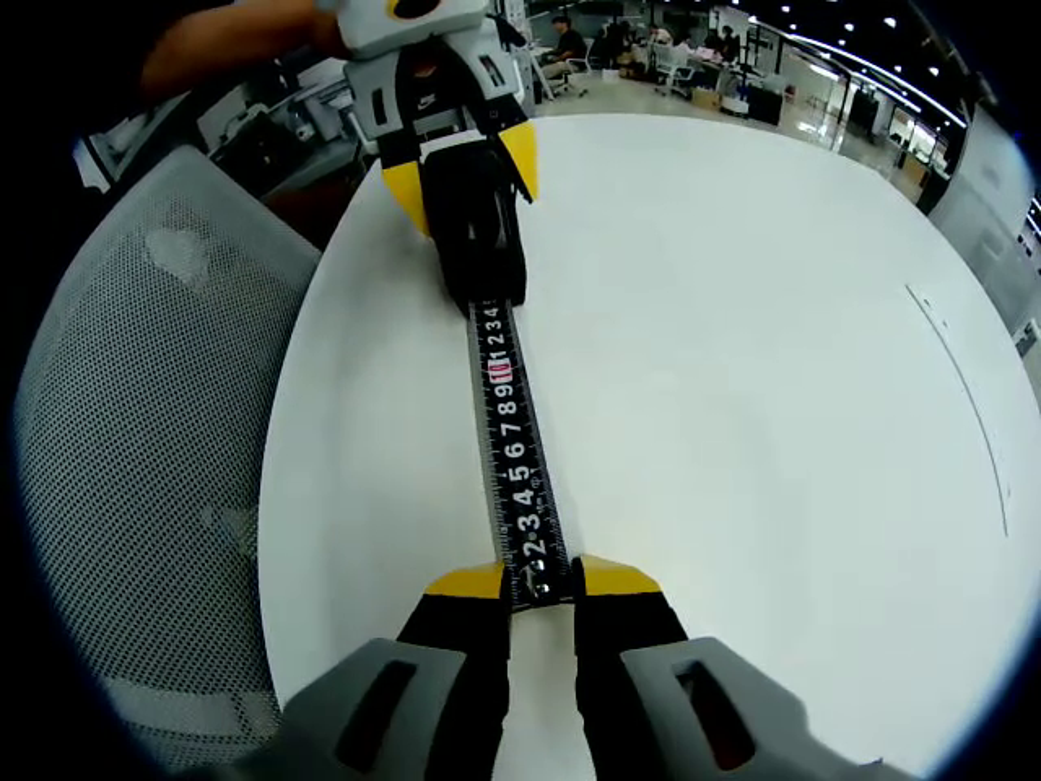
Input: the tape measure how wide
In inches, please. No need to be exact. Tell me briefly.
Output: Just about 1 inch.
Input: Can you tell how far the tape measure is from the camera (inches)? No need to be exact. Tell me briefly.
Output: Roughly 5 inches from the viewpoint.
